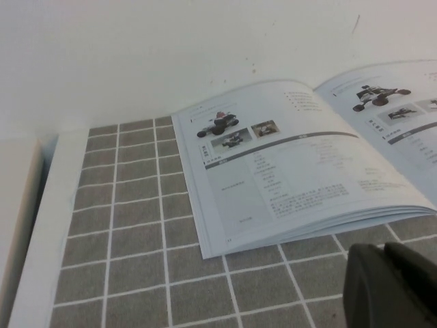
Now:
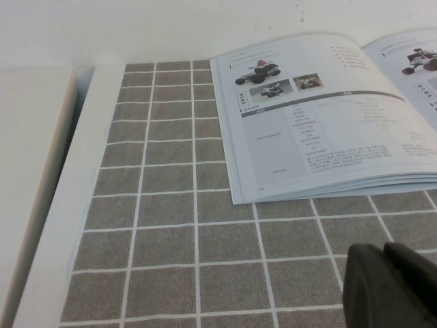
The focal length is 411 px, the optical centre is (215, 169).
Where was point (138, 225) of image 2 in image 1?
[109, 293]
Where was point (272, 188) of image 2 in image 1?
[239, 238]
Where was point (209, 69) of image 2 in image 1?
[171, 125]
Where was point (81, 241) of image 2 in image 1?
[52, 317]
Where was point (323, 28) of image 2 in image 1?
[275, 76]
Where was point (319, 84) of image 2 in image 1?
[276, 130]
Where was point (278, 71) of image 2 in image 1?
[237, 121]
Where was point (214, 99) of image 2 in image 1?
[177, 154]
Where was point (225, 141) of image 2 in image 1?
[191, 195]
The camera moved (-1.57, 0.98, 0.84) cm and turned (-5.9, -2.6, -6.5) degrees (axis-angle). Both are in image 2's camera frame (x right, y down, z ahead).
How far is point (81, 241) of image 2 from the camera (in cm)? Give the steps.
Same point in image 1: (52, 317)
Lens distortion: small
Without the rotation = (52, 317) rotated by (5.9, 2.6, 6.5) degrees = (65, 251)
Disparity in x = 65 - 81 = -16 px
Pixels from centre = 65 - 215 = -150 px
Depth = (focal length × move right - pixels from centre × move ahead) / disparity = (411 × (-1.57) - (-150) × 0.84) / (-16) = (-645.27 - (-126)) / (-16) = -519.27 / (-16) = 32.5 cm
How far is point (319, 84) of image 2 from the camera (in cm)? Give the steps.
Same point in image 1: (276, 130)
Lens distortion: small
Without the rotation = (276, 130) rotated by (5.9, 2.6, 6.5) degrees = (303, 95)
Disparity in x = 303 - 319 = -16 px
Pixels from centre = 303 - 215 = 88 px
Depth = (focal length × move right - pixels from centre × move ahead) / disparity = (411 × (-1.57) - 88 × 0.84) / (-16) = (-645.27 - 73.92) / (-16) = -719.19 / (-16) = 44.9 cm
